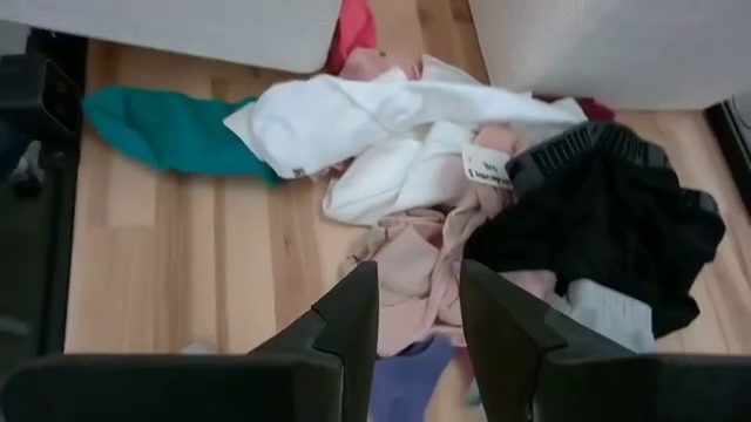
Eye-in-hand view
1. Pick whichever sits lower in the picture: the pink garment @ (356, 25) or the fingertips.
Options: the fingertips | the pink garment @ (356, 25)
the fingertips
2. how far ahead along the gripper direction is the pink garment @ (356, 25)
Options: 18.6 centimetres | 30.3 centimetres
30.3 centimetres
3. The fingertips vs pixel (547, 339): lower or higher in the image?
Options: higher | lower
higher
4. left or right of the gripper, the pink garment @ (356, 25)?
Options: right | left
left
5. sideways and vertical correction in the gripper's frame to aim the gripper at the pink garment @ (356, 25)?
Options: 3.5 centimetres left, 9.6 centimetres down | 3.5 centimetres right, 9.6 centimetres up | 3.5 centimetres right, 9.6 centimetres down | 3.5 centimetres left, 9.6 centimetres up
3.5 centimetres left, 9.6 centimetres up
